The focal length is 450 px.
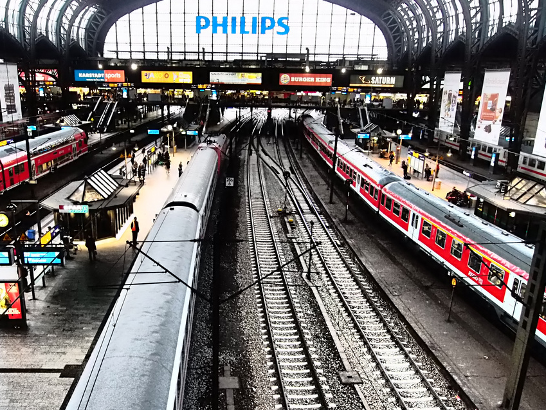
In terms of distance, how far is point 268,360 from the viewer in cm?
1174

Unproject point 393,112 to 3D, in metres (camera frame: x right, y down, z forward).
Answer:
(16.09, -12.39, 63.29)

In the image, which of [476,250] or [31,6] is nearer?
[476,250]

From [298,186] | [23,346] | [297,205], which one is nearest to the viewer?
[23,346]

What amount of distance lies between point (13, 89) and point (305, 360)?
91.3 feet

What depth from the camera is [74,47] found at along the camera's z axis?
6200 centimetres

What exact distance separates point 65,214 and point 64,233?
2.92ft

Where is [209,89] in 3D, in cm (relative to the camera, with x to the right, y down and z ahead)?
(-710, -1266, 4959)

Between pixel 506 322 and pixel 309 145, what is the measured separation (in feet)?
124

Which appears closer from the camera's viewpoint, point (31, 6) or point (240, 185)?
point (240, 185)

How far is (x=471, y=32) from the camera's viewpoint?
41764mm

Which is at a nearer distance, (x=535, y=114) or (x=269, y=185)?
(x=269, y=185)

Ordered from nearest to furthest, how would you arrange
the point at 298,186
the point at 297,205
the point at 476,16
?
the point at 297,205 < the point at 298,186 < the point at 476,16

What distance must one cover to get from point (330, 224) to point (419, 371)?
12.9 metres

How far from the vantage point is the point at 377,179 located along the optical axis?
23.5m

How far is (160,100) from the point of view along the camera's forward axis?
5039 centimetres

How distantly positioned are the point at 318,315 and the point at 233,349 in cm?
342

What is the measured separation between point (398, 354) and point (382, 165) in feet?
81.2

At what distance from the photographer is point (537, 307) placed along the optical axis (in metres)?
9.84

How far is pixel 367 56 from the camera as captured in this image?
6768 cm

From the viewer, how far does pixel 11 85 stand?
28.9m

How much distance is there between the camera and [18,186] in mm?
26953

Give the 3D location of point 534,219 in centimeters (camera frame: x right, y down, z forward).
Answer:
(896, 53, 1637)
